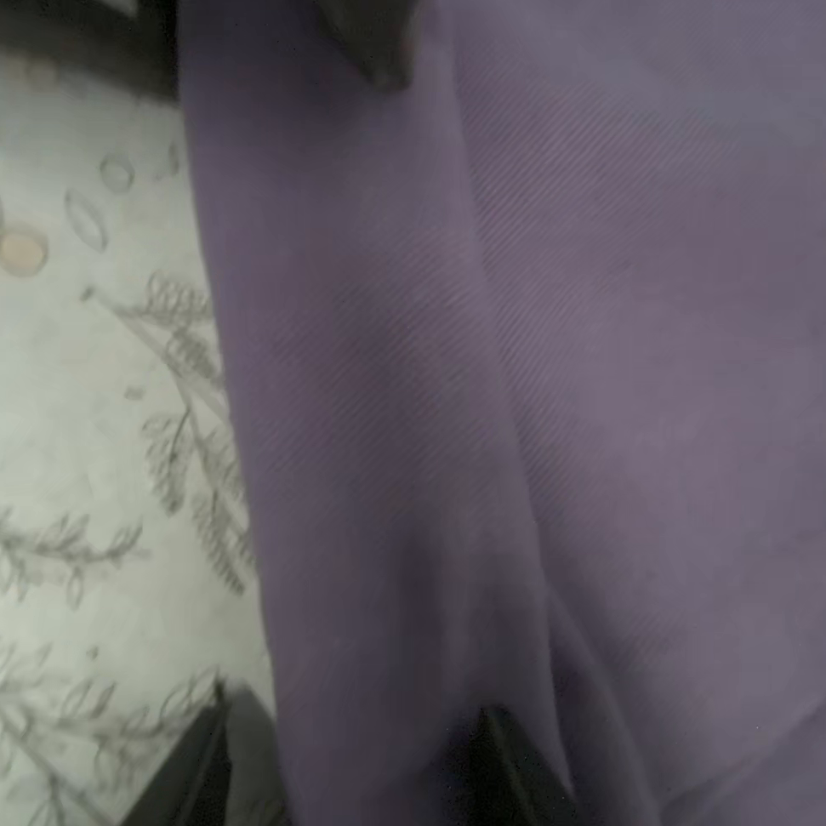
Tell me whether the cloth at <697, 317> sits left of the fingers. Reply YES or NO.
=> NO.
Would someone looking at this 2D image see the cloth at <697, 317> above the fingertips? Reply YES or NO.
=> YES.
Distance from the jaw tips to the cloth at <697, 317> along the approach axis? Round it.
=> 5 cm.
